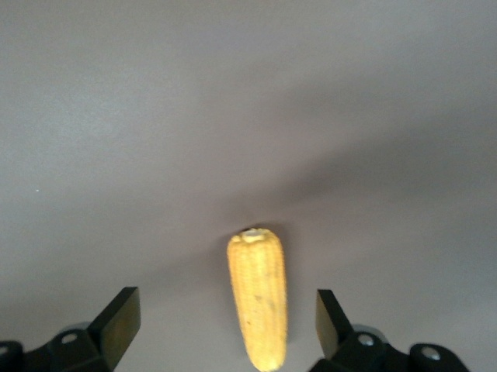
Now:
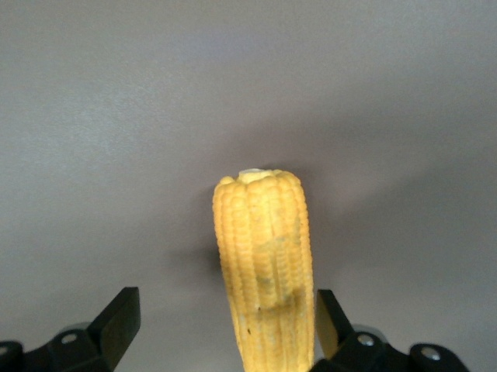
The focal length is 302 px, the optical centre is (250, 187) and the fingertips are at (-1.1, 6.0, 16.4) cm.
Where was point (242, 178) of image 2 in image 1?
[245, 238]
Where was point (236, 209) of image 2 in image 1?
[242, 259]
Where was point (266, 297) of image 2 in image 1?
[259, 305]
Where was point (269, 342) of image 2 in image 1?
[260, 329]
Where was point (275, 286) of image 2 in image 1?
[264, 300]
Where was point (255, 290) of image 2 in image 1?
[253, 302]
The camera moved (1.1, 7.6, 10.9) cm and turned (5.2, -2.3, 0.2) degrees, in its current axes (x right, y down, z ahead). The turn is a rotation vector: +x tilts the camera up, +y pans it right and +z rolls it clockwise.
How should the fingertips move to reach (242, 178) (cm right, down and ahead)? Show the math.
In image 1: (245, 238)
Lens distortion: small
With the camera's turn undone = (245, 238) rotated by (-5.2, 2.3, -0.2) degrees = (257, 267)
Parallax in y = 267 - 178 = 89 px
Pixels from centre = 267 - 187 = 80 px
Depth = (focal length * move down - pixels from centre * move ahead) / parallax = (302 * 7.6 - 80 * 10.9) / 89 = (2295.2 - 872) / 89 = 1423.2 / 89 = 16.0 cm
Right of the camera = (x - centre x) * depth / focal length = (242 - 250) * 16.0 / 302 = -0.4 cm
Down from the camera = (y - centre y) * depth / focal length = (178 - 187) * 16.0 / 302 = -0.5 cm
From the fingertips = (right, down, depth) - fingertips = (-0.4, -0.5, 16.0) - (-1.1, 6.0, 16.4) = (0.7, -6.5, -0.4) cm
Between the fingers? no
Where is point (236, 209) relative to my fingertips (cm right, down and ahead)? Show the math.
In image 1: (242, 259)
Lens distortion: small
With the camera's turn undone = (242, 259) rotated by (-5.2, 2.3, -0.2) degrees = (254, 289)
Parallax in y = 289 - 209 = 80 px
Pixels from centre = 289 - 187 = 102 px
Depth = (focal length * move down - pixels from centre * move ahead) / parallax = (302 * 7.6 - 102 * 10.9) / 80 = (2295.2 - 1111.8) / 80 = 1183.4 / 80 = 14.8 cm
Right of the camera = (x - centre x) * depth / focal length = (236 - 250) * 14.8 / 302 = -0.7 cm
Down from the camera = (y - centre y) * depth / focal length = (209 - 187) * 14.8 / 302 = 1.1 cm
From the fingertips = (right, down, depth) - fingertips = (-0.7, 1.1, 14.8) - (-1.1, 6.0, 16.4) = (0.4, -4.9, -1.6) cm
Between the fingers? no
